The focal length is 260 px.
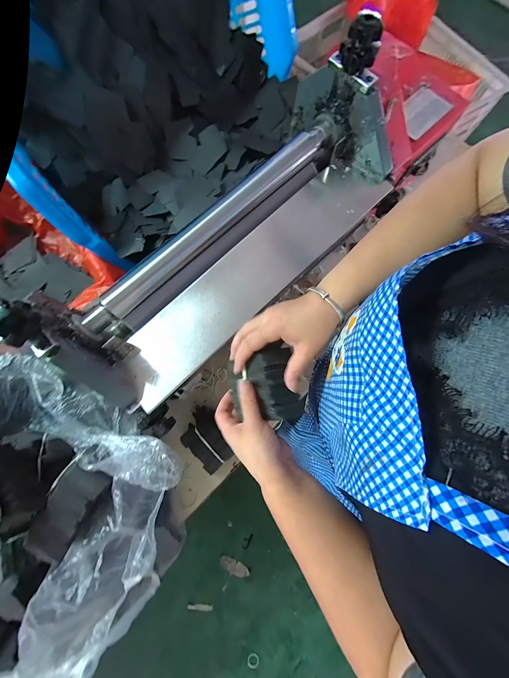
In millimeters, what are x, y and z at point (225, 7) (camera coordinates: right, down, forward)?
(-53, -598, 478)

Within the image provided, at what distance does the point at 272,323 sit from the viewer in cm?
30.4

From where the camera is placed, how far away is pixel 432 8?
2.581ft

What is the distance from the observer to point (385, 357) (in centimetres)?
17.7

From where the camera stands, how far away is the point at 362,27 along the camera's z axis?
0.302 metres

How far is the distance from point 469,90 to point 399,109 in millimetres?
621

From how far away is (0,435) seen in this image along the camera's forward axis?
0.373 metres

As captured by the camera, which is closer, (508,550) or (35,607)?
(508,550)

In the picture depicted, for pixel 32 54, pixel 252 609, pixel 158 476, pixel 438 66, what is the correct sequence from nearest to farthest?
1. pixel 158 476
2. pixel 32 54
3. pixel 438 66
4. pixel 252 609

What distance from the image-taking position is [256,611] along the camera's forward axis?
1.024m

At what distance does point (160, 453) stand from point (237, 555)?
1080 mm

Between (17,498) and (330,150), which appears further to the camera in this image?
(330,150)

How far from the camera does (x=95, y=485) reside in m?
0.329

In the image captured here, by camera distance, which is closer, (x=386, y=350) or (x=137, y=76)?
(x=386, y=350)

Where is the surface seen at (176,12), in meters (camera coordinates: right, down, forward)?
(-0.143, -0.593, 0.478)

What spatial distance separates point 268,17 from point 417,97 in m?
0.290

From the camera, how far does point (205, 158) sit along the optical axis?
49.8cm

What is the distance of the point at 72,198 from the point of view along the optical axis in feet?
1.629

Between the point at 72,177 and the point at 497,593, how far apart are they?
2.284 ft

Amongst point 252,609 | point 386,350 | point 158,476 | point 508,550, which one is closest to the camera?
point 508,550

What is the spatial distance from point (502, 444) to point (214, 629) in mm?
1436

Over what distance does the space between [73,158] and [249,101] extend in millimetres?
370

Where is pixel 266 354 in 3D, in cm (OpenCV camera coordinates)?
(1.4, 2.0, 33.1)
